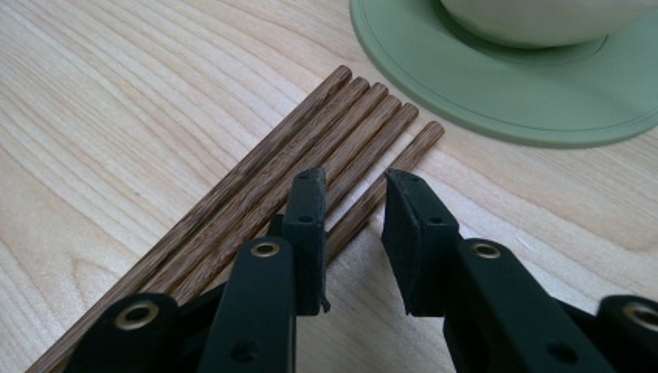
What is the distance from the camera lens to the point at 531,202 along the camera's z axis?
12.0 centimetres

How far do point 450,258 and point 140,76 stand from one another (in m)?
0.14

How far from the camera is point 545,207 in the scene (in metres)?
0.12

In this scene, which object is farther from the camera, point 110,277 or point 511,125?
point 511,125

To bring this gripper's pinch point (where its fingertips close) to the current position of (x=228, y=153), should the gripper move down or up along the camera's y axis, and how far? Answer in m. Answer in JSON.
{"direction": "up", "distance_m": 0.019}

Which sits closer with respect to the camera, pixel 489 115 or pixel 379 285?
pixel 379 285

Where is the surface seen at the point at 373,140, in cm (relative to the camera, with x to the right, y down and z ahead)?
(1.7, -1.7, 12.7)

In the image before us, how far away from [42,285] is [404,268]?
110 millimetres

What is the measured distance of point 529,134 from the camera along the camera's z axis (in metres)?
0.13

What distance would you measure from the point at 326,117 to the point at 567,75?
0.10 metres

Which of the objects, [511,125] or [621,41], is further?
[621,41]

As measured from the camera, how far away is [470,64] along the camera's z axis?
144mm

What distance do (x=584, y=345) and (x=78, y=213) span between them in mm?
140

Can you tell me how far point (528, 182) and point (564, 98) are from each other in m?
0.04

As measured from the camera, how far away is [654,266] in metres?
0.11

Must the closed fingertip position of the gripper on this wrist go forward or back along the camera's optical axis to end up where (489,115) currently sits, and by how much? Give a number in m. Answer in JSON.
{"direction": "forward", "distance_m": 0.020}

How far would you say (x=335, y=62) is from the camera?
149mm

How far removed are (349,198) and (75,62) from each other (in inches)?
5.30

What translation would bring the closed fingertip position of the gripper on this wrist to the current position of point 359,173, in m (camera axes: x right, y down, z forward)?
(0.002, -0.011, 0.008)

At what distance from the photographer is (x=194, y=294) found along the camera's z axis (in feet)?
0.33

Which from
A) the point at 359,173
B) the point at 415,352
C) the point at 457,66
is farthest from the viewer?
the point at 457,66

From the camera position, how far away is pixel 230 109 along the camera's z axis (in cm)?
13.6

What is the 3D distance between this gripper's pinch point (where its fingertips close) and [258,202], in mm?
32

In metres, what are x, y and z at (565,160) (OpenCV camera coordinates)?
(0.091, -0.010, 0.128)

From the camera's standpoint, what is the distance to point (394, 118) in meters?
0.13

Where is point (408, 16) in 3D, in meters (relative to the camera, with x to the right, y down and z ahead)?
(0.038, -0.079, 0.157)

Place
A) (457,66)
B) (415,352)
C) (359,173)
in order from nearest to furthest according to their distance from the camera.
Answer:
(415,352)
(359,173)
(457,66)
